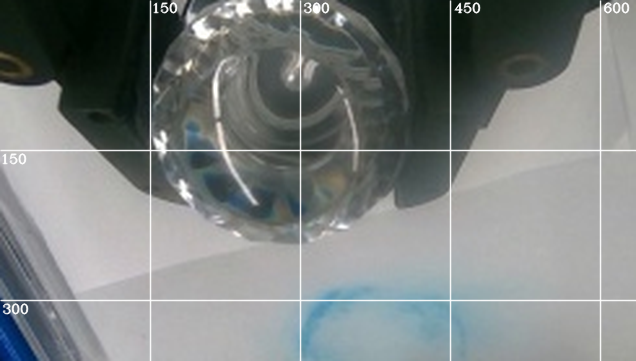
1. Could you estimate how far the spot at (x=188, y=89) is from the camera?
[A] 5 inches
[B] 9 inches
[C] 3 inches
[C] 3 inches
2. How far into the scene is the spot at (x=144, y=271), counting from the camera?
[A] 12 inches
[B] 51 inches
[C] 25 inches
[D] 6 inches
[D] 6 inches
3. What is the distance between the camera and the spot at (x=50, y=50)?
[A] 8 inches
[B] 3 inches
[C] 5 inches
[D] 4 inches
[B] 3 inches
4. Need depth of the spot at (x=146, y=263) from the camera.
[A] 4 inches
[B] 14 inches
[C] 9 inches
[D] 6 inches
[D] 6 inches
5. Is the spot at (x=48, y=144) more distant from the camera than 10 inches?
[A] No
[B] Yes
[A] No
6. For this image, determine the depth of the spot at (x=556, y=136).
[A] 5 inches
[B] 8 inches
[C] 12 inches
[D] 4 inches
[A] 5 inches
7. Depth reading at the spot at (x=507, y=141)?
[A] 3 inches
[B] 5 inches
[B] 5 inches
